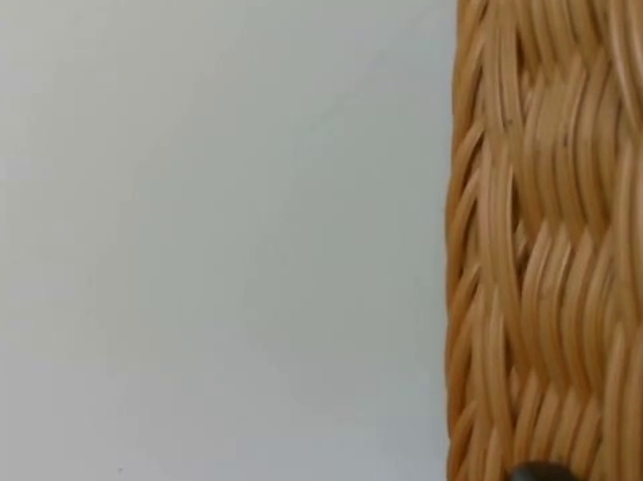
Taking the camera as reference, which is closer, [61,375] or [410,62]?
[61,375]

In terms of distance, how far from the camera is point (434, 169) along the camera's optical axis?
297mm

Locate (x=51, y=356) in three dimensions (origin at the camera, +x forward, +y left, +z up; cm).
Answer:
(24.6, 8.1, -3.5)

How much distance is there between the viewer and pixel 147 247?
258mm

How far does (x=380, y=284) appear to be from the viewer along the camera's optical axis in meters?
0.29

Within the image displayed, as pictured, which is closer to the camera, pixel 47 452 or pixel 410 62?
pixel 47 452

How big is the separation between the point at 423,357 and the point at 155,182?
4.38 inches

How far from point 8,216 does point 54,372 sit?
0.05 metres

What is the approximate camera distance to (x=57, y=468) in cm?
24.4

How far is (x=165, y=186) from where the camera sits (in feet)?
0.86

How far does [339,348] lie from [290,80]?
9.2 cm

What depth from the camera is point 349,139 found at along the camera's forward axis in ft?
0.94

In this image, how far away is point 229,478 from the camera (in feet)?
0.86

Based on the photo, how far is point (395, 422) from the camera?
0.29 m

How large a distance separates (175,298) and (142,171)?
0.04 m

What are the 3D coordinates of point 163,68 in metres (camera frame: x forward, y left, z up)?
(0.263, 0.050, 0.054)

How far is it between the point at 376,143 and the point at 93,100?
0.315ft

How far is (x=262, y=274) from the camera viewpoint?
0.27 m

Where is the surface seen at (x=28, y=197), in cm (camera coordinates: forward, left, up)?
(24.6, 8.7, 1.3)
